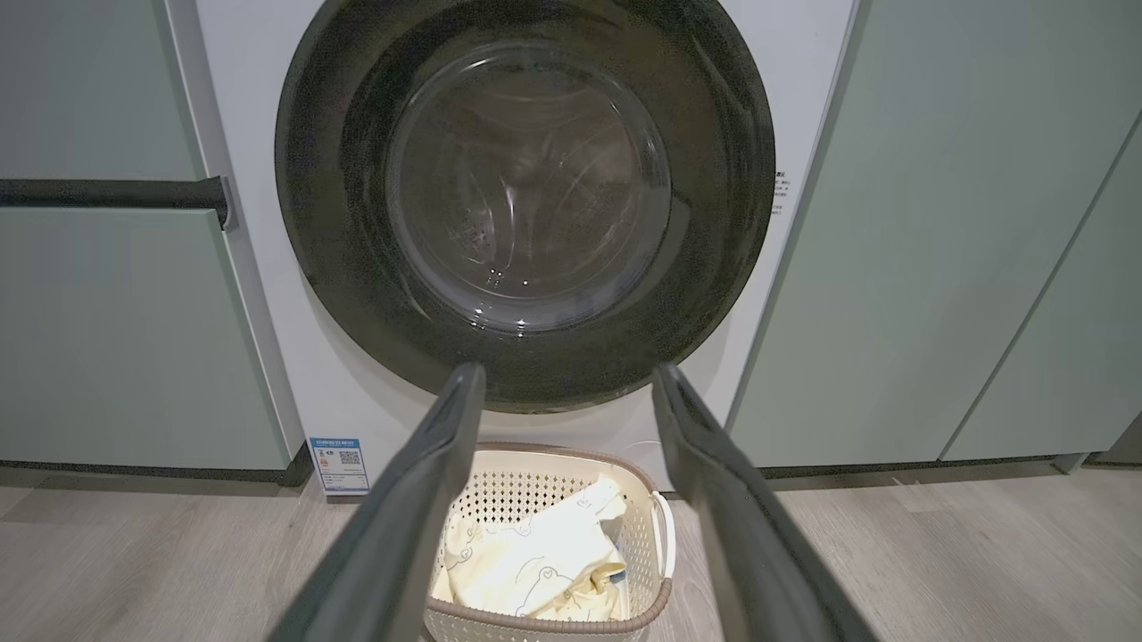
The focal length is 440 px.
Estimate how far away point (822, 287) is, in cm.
52.5
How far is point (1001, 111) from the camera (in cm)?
44.0
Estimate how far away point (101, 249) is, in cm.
44.3
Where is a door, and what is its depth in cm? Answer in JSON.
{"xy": [527, 196], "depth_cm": 47.2}
